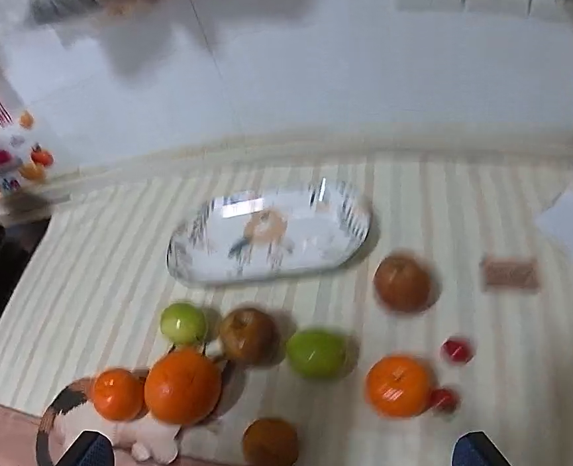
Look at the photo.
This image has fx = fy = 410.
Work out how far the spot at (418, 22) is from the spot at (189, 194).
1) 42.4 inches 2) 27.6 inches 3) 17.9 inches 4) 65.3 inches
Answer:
3)
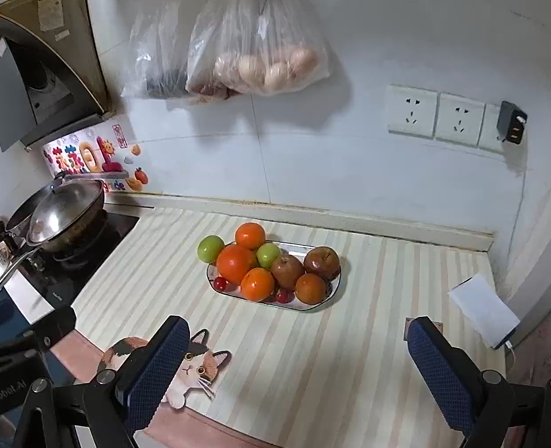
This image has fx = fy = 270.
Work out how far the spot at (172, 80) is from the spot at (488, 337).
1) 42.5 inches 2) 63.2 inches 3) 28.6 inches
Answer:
3)
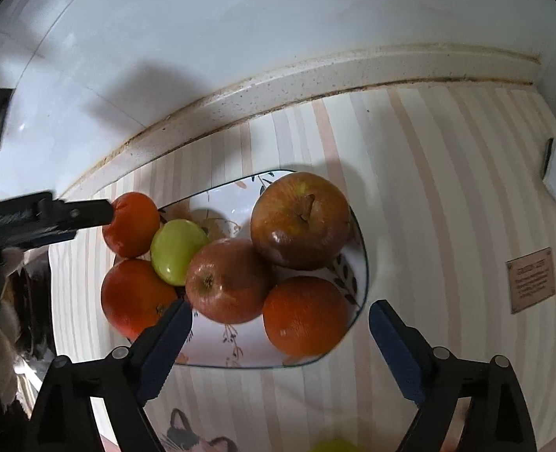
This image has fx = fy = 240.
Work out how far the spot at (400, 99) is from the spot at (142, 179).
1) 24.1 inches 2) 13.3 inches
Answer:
2)
